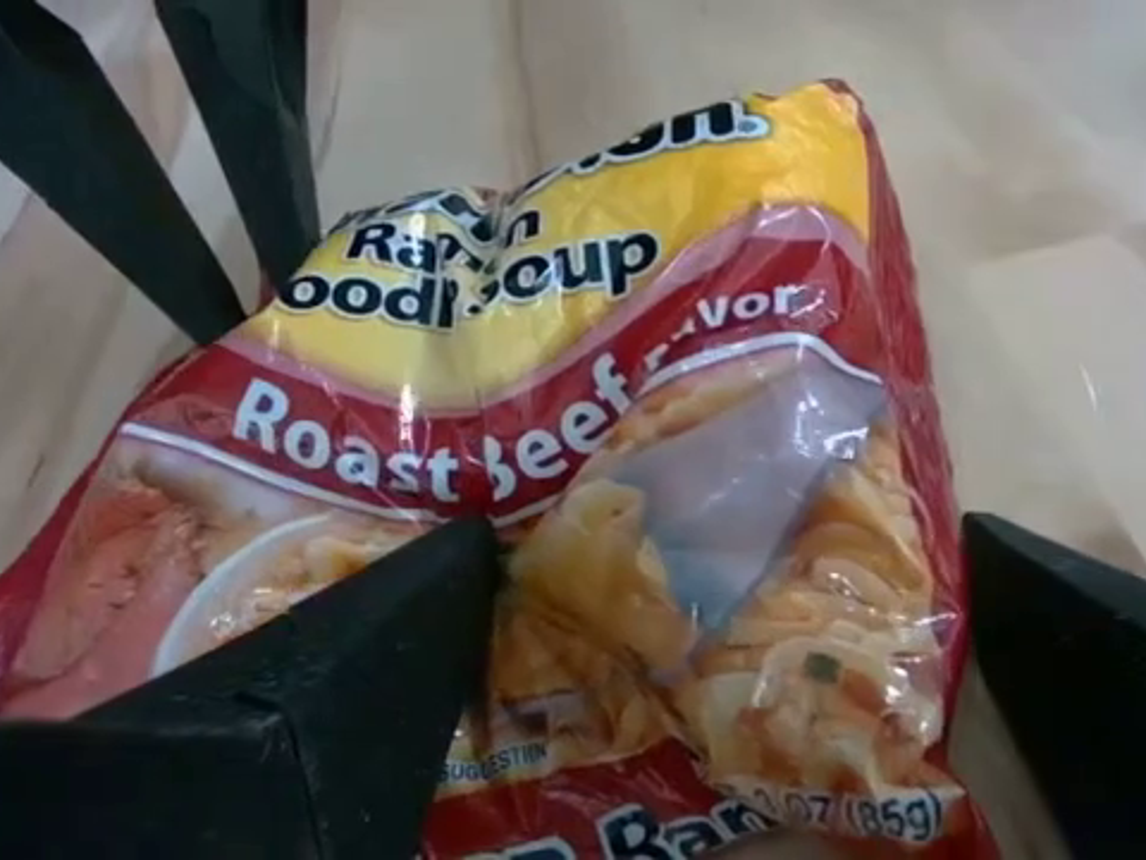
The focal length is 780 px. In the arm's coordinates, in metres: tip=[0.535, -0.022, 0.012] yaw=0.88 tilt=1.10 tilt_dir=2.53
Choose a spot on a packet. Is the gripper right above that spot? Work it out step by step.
Packet: at (600, 357)
Going straight down, the gripper lands at: (739, 562)
Offset right in the image: about -0.016 m
Offset up in the image: about 0.014 m
Image right, in the arm's axes = (cos(yaw), sin(yaw)) = (cos(0.88), sin(0.88)) = (0.637, 0.771)
Image up, in the arm's axes = (-sin(yaw), cos(yaw)) = (-0.771, 0.637)
Move = offset right * image right + offset up * image up = -0.016 * (0.637, 0.771) + 0.014 * (-0.771, 0.637) = (-0.021, -0.003) m
Target = tip + move = (0.535, -0.022) + (-0.021, -0.003) = (0.514, -0.025) m
Distance to move = sqrt((-0.021)^2 + (-0.003)^2) = 0.021 m
Lined up (within 0.02 m)? 0.021 >= 0.02, so no
